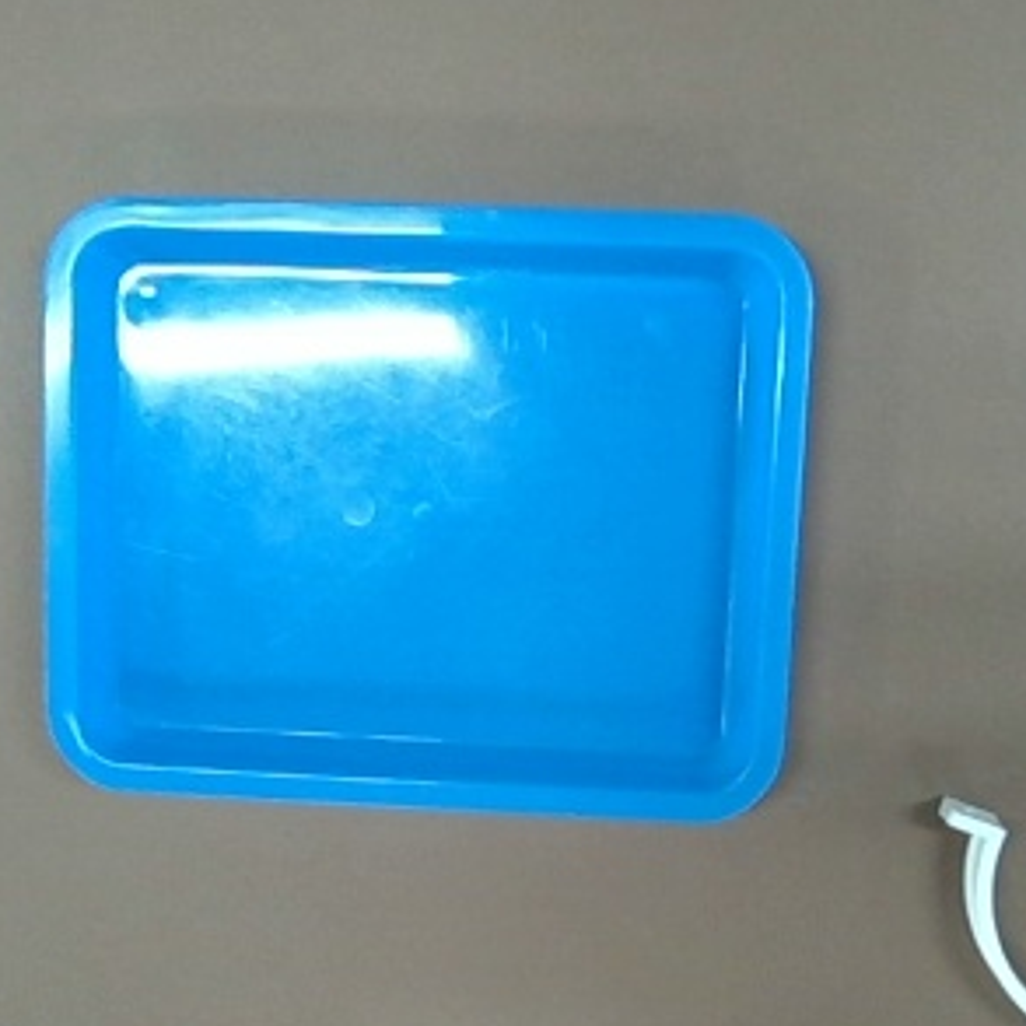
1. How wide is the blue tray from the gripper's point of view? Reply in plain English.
The width of the blue tray is 33.3 cm.
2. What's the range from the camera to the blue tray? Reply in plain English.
The camera depth at the blue tray is 59.0 cm.
